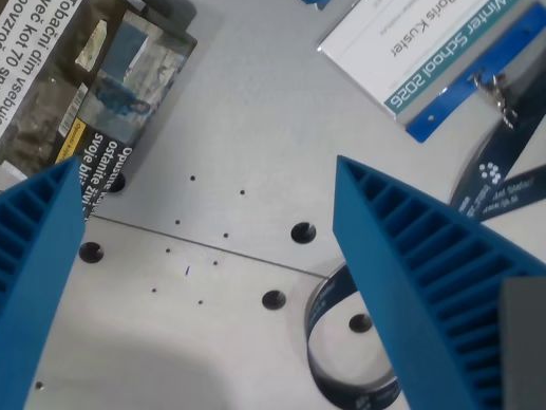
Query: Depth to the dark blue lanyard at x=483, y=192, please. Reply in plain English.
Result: I'd estimate 437 millimetres.
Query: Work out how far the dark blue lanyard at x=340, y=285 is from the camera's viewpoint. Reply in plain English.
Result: Around 459 millimetres.
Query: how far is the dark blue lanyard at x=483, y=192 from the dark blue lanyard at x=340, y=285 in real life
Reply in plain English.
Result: About 116 millimetres, straight-line.
